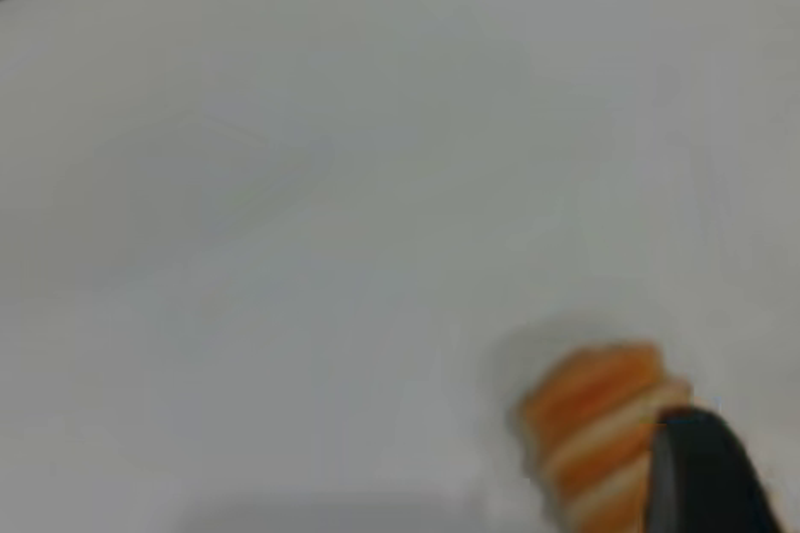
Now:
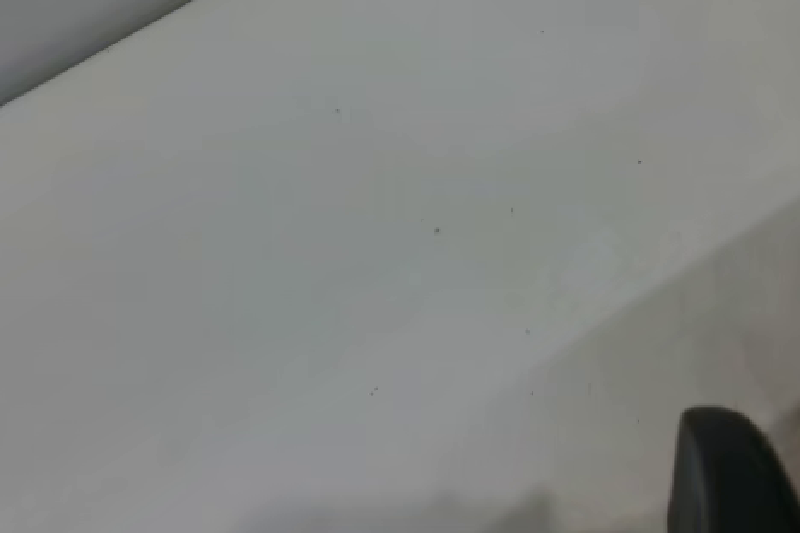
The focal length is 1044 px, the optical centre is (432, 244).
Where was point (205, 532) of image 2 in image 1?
[290, 300]
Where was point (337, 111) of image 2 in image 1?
out of view
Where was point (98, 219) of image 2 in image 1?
[225, 43]
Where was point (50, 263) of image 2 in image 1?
[182, 73]
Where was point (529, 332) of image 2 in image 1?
[571, 182]
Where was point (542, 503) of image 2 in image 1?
[565, 316]
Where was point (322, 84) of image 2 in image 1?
out of view
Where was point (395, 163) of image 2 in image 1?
[477, 32]
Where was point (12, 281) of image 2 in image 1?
[150, 82]
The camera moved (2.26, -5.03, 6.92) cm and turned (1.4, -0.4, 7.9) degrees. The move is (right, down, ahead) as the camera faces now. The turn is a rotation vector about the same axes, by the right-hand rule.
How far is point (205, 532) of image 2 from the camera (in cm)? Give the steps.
Match in image 1: (290, 300)
Lens distortion: small
Corrected for the turn = (290, 300) rotated by (-1.4, 0.4, -7.9) degrees = (308, 344)
Parallax in y = 344 − 532 = -188 px
Pixels from centre = 344 − 244 = 100 px
Depth = (focal length × move down − pixels from centre × move ahead) ÷ parallax = (1044 × (-5.03) − 100 × 6.92) ÷ (-188) = (-5251.32 − 692) ÷ (-188) = -5943.32 ÷ (-188) = 31.6 cm
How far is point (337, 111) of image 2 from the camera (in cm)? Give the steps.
Match in image 1: out of view, so can't triangulate
Estimated depth ≈ 36.9 cm
